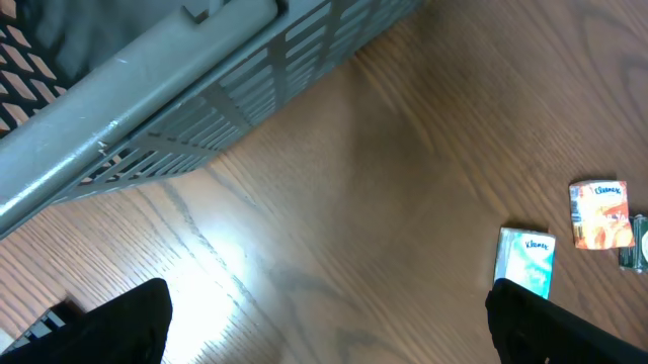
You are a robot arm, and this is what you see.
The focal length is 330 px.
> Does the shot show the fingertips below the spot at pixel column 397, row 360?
no
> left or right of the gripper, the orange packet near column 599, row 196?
right
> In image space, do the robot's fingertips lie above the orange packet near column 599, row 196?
no
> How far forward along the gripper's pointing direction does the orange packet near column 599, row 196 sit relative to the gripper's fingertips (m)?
0.243 m
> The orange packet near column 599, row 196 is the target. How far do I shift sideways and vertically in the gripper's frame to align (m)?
right: 0.299 m, then down: 0.097 m
